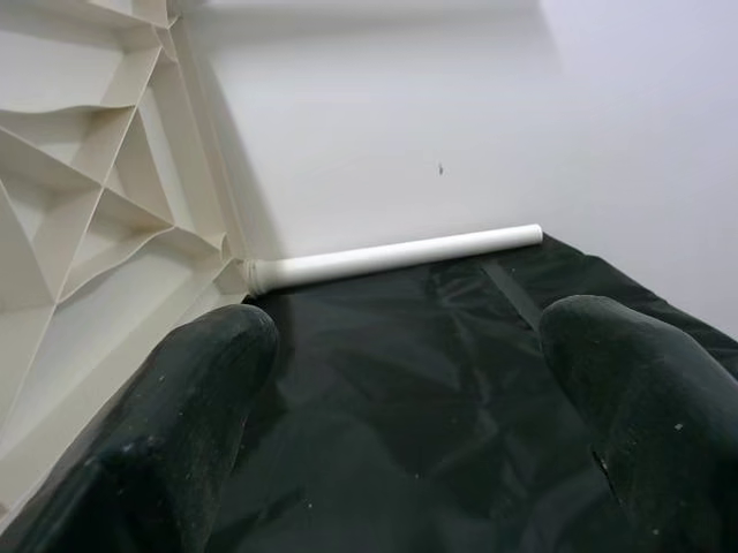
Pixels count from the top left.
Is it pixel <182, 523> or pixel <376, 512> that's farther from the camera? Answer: Comparing pixel <376, 512> and pixel <182, 523>, the more distant object is pixel <376, 512>.
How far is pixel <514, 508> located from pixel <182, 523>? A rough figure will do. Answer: The vector from pixel <514, 508> to pixel <182, 523> has a length of 8 inches.
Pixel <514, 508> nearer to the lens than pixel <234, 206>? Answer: yep
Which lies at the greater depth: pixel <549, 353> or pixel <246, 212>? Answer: Ranking pixel <549, 353> and pixel <246, 212> by depth, the farther comes out as pixel <246, 212>.
